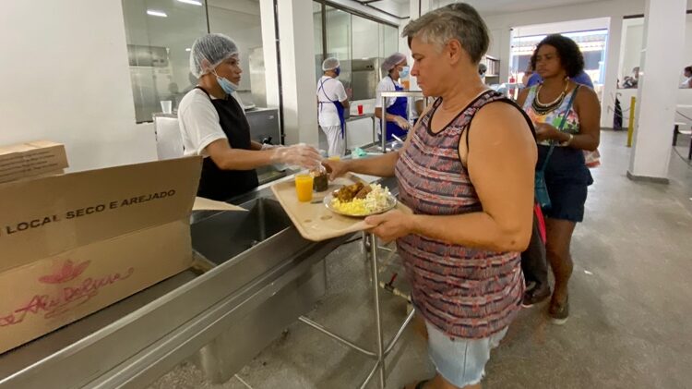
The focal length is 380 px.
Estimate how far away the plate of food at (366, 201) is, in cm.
117.0
